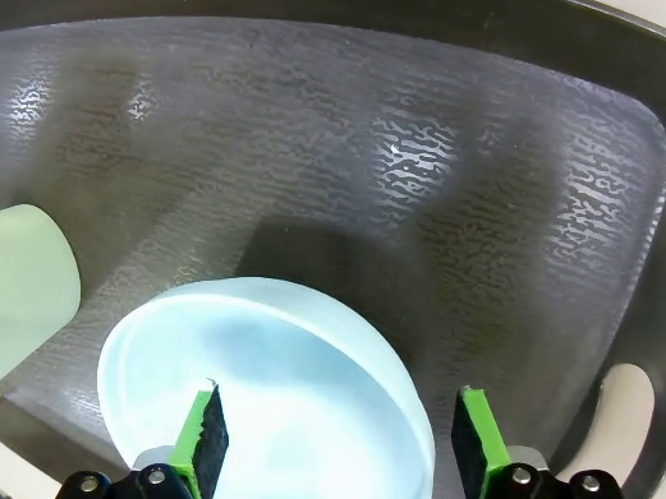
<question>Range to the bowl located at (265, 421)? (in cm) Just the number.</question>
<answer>15.3</answer>
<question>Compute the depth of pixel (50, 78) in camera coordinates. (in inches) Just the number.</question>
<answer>6.8</answer>
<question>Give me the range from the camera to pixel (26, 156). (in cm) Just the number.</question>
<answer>18.9</answer>
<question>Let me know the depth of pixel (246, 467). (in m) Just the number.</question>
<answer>0.152</answer>
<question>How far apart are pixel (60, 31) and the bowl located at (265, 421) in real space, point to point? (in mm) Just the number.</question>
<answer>184</answer>
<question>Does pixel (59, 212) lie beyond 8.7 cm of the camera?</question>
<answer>Yes.</answer>
